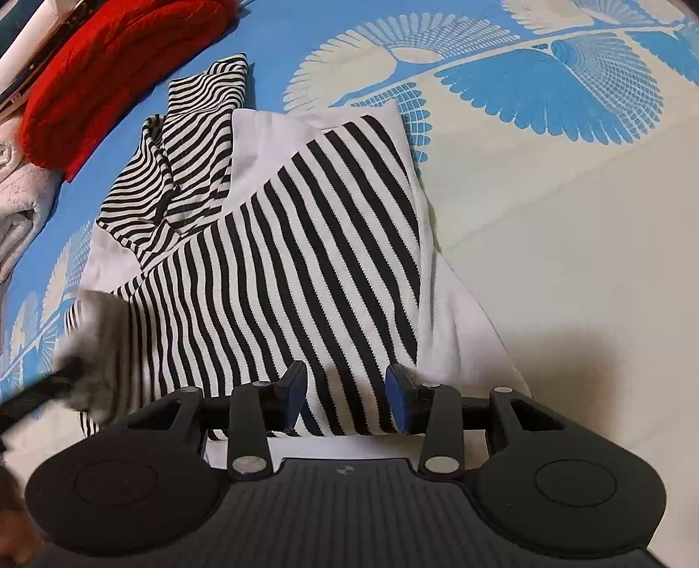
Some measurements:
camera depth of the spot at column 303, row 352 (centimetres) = 20.2
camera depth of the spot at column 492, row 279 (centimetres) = 18.4
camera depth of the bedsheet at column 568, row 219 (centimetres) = 17.5
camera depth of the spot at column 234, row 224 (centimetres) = 25.2
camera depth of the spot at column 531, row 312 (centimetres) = 17.0
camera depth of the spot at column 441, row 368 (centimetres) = 17.1
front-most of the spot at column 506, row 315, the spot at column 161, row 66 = spot at column 506, row 315
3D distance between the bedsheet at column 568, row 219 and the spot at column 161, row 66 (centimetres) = 72.2
